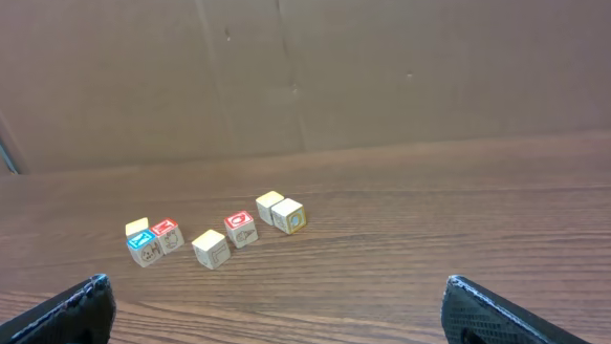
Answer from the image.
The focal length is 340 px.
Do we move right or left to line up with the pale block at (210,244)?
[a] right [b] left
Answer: b
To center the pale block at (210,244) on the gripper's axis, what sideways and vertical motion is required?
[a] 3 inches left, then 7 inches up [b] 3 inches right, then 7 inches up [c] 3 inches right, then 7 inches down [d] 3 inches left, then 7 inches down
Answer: d
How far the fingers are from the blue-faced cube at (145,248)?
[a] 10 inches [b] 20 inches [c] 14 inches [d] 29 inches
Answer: c
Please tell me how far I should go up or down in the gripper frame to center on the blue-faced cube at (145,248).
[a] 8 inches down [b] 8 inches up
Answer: a
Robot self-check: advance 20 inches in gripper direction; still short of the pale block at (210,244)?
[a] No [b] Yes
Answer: a
